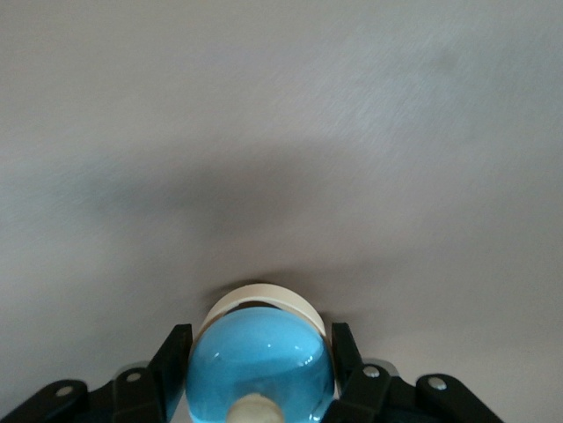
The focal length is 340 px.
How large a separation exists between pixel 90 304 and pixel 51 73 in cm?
10.7

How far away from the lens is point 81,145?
15.1cm

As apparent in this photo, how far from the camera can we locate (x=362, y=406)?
8.9cm

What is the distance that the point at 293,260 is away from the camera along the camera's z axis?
0.16 m

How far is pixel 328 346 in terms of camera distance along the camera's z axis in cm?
13.9

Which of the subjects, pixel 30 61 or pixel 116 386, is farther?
pixel 30 61

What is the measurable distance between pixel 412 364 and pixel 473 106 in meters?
0.13

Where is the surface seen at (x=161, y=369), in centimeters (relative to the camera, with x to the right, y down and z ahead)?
(-4.3, 5.5, 11.9)

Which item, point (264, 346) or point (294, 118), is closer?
point (264, 346)

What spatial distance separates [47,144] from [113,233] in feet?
0.16

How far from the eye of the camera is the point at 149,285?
164mm

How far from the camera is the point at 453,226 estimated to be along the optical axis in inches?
6.22

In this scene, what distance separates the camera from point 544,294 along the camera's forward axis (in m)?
0.17

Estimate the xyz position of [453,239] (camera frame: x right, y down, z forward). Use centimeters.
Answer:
(8.0, 1.2, 15.9)

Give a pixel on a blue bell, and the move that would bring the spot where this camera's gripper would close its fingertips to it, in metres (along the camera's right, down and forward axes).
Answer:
(260,367), offset (0.003, -0.006, -0.046)

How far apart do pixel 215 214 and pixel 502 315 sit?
0.15 meters

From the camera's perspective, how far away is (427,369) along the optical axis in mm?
173

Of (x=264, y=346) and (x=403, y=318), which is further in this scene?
(x=403, y=318)
